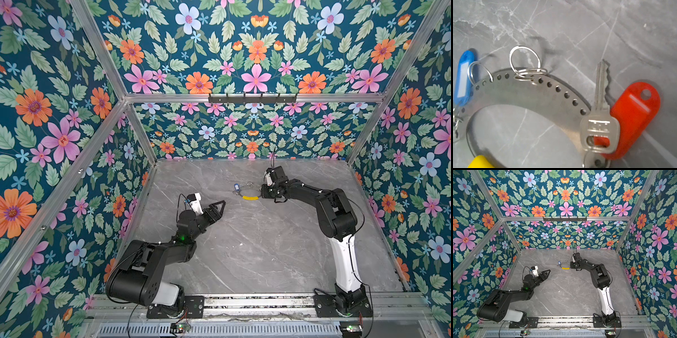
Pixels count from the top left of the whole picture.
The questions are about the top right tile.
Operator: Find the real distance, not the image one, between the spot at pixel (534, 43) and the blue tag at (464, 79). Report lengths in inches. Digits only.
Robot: 3
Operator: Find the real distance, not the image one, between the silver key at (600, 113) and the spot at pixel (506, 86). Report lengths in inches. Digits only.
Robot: 3
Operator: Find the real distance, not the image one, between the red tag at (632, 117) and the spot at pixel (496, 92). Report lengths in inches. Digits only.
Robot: 4
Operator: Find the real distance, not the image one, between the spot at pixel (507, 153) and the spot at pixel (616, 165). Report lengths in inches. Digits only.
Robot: 3
